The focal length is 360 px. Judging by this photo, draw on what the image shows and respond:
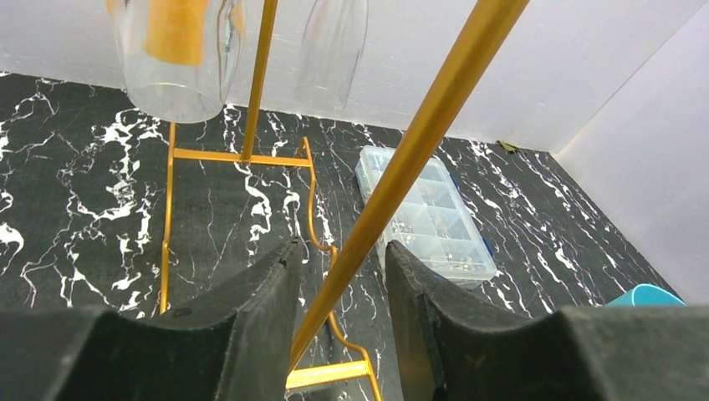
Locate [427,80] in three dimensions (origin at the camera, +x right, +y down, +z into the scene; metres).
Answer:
(0.134, -0.207, 0.605)

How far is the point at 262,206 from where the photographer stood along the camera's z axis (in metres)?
0.415

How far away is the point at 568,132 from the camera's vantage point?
821mm

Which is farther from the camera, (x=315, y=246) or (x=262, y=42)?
(x=315, y=246)

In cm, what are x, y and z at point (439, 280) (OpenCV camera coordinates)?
(2.5, 2.1, 9.9)

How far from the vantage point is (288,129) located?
53.4cm

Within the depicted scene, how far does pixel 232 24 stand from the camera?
0.202m

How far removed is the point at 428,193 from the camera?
48.6 centimetres

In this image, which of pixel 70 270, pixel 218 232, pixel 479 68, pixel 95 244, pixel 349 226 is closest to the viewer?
pixel 479 68

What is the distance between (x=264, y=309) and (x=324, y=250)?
325mm

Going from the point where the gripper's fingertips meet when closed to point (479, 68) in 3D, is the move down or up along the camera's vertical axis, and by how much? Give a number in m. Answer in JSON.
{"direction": "up", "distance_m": 0.052}

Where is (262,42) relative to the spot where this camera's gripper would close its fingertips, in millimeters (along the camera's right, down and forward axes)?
(-69, -153, 151)

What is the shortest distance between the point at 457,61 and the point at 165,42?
163 mm

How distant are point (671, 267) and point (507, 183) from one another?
33.3cm

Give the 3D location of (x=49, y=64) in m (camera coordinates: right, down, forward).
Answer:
(-0.351, -0.164, 0.420)

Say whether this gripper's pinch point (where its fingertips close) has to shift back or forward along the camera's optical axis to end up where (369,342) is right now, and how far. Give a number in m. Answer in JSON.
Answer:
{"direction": "forward", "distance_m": 0.200}

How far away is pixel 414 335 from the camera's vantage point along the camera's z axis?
3.20 inches

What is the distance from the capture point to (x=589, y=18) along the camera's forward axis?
605 millimetres

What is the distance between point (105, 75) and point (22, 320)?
525 mm

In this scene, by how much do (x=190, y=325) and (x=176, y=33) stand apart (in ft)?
0.575

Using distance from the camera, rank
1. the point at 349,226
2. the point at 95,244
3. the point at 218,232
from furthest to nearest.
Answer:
the point at 349,226 > the point at 218,232 > the point at 95,244

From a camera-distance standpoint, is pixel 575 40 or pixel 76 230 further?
pixel 575 40

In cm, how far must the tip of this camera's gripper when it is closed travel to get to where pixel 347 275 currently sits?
1.2

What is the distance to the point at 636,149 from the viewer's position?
0.715 metres

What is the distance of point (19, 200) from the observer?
1.039 ft

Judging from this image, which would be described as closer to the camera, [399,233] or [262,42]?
[262,42]

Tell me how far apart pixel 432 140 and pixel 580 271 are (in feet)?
1.931
